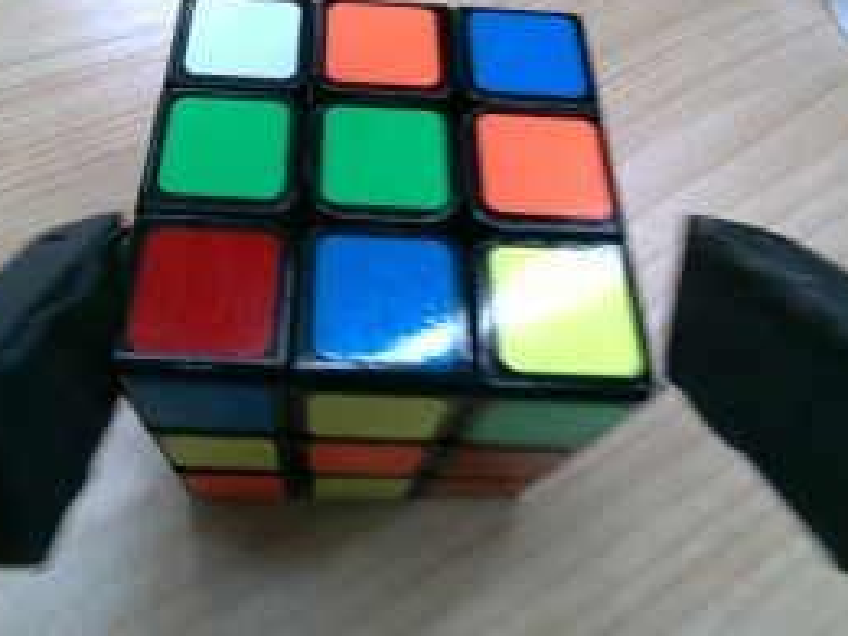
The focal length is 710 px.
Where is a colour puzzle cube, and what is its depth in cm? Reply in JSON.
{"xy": [379, 344], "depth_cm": 6.4}
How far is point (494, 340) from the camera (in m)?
0.06
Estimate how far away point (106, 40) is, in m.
0.17
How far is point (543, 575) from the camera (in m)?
0.11
